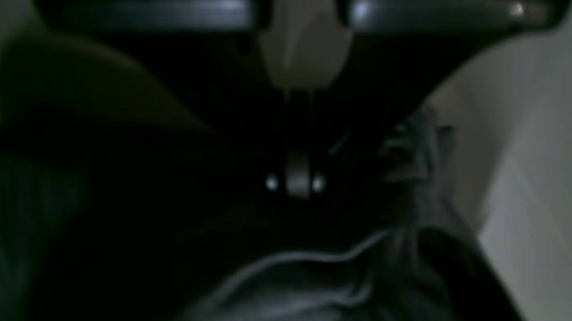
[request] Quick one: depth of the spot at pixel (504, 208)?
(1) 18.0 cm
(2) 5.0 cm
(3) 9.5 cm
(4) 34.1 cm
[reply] (1)
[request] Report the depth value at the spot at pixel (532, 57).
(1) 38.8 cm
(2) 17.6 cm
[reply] (2)
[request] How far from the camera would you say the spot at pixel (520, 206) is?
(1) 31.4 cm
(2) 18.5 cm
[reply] (2)
